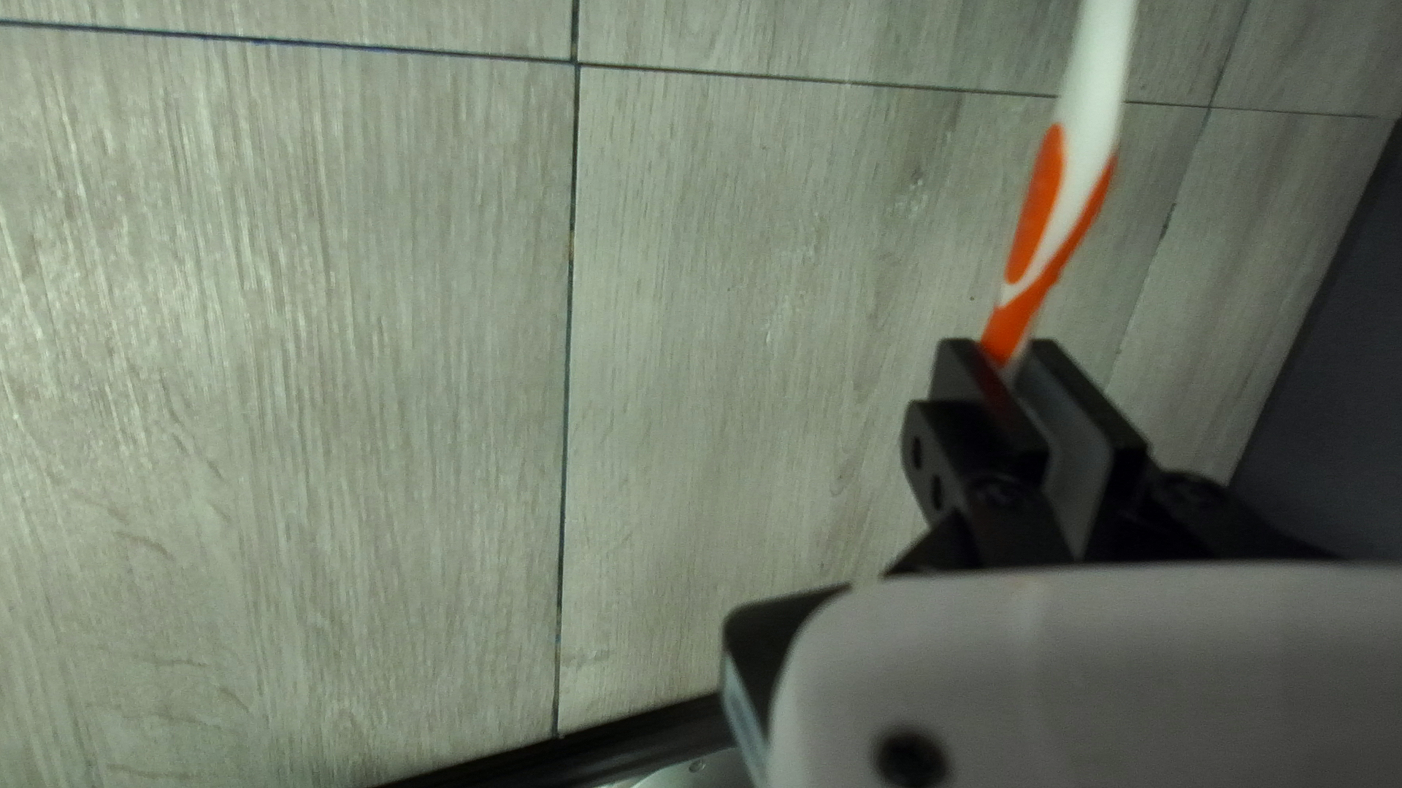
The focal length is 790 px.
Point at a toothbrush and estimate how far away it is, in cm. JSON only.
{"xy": [1073, 168], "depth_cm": 11.6}
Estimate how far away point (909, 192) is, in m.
0.32
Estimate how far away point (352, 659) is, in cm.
31.6
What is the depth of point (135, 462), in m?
0.25
